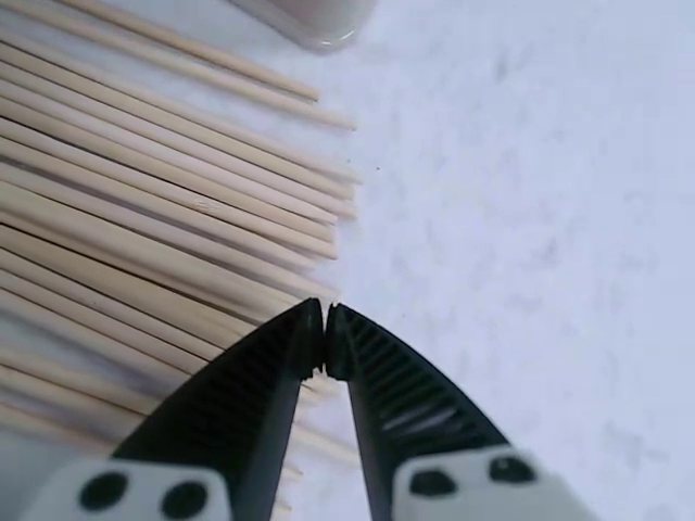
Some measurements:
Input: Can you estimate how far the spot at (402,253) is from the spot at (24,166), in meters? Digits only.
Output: 0.137
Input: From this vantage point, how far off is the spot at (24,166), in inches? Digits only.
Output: 6.6
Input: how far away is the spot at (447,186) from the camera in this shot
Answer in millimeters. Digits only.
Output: 207
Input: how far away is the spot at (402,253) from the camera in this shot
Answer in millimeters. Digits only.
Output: 193
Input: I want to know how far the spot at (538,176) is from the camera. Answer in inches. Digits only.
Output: 8.7
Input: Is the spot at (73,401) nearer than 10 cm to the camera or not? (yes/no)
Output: no
